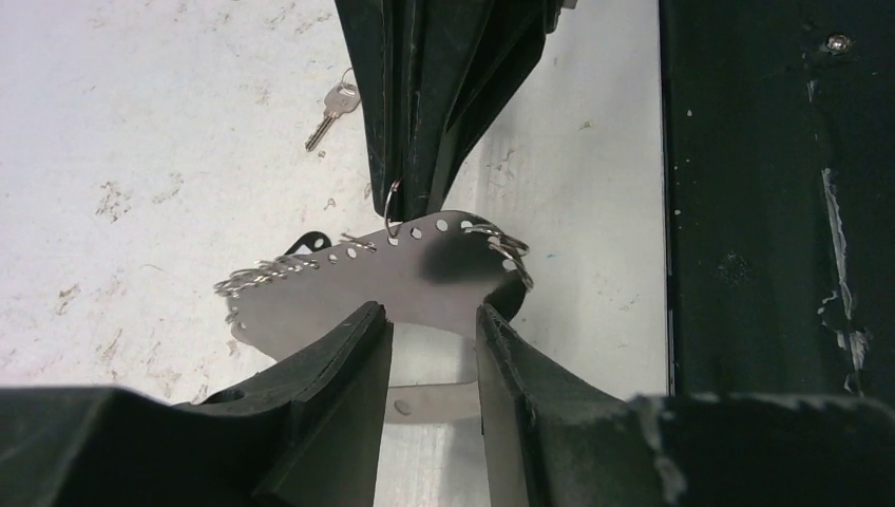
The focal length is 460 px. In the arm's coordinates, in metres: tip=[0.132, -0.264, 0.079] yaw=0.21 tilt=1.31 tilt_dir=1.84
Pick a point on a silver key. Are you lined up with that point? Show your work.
Silver key: pixel (343, 97)
Going straight down, the gripper lands at: (442, 326)
Error right in the image ≈ -0.079 m
Error up in the image ≈ 0.170 m
Image right, in the arm's axes = (cos(yaw), sin(yaw)) = (cos(0.21), sin(0.21)) = (0.978, 0.208)
Image up, in the arm's axes = (-sin(yaw), cos(yaw)) = (-0.208, 0.978)
Move = error right * image right + error up * image up = -0.079 * (0.978, 0.208) + 0.170 * (-0.208, 0.978) = (-0.113, 0.150) m
Target = tip + move = (0.132, -0.264) + (-0.113, 0.150) = (0.019, -0.114) m
Distance to move = sqrt((-0.113)^2 + 0.150^2) = 0.188 m
Lined up (within 0.02 m)? 0.188 >= 0.02, so no
